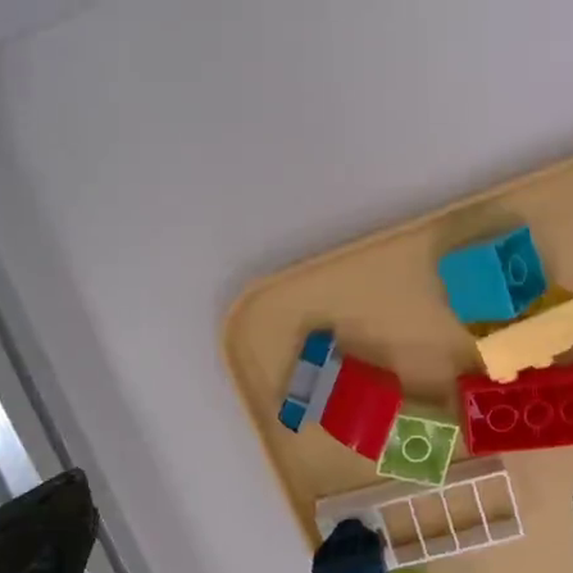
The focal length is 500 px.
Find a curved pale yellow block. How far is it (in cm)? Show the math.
Position in the image: (548, 330)
Endpoints: (525, 312), (550, 363)
Apparent size = √((550 − 525)² + (363 − 312)²) = 57 px
Real size ≈ 2.5 cm
Depth = focal length × real size ÷ apparent size = 500 × 2.5 ÷ 57 = 21.9 cm
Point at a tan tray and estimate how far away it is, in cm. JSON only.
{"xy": [373, 289], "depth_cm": 24.3}
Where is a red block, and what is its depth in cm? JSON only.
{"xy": [559, 404], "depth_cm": 23.0}
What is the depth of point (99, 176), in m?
0.24
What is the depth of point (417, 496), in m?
0.25
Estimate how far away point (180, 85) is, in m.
0.23
